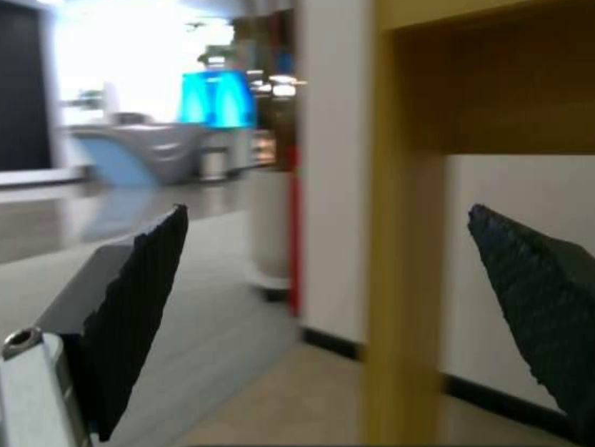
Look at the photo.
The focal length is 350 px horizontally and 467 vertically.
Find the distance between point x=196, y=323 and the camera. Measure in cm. Approximately 149.5 centimetres
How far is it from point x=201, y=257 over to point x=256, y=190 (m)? Approximately 0.901 metres
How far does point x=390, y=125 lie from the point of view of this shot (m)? Approximately 0.423 metres
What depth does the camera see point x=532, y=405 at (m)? Approximately 0.902 metres
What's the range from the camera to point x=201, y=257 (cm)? Approximately 234.4 centimetres
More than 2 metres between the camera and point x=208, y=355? No
